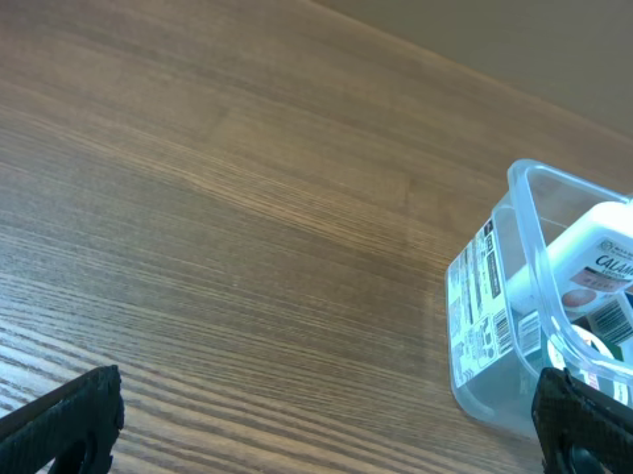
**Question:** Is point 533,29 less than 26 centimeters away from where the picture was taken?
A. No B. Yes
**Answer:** A

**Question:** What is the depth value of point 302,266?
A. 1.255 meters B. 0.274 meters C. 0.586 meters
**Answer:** B

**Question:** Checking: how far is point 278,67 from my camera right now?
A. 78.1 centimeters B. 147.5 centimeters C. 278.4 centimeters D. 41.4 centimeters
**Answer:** D

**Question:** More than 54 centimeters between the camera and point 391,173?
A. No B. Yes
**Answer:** A

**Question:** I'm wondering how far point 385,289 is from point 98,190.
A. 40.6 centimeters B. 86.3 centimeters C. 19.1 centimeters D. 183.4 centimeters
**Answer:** C

